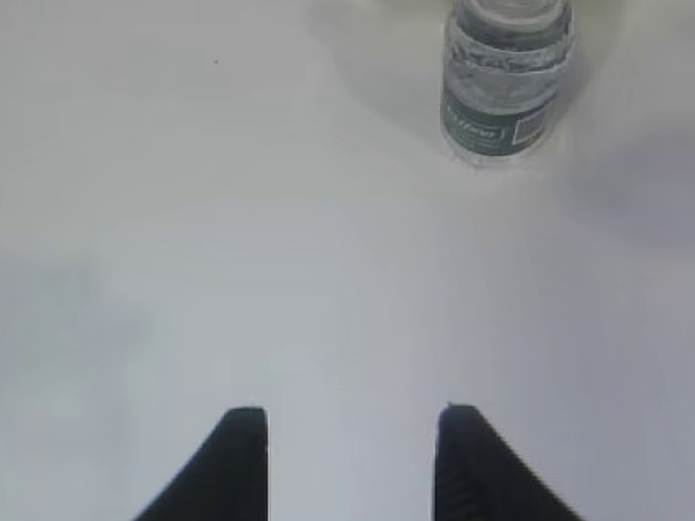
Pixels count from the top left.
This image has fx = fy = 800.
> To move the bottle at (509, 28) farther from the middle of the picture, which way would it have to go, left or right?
right
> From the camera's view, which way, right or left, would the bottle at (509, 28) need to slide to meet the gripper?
left
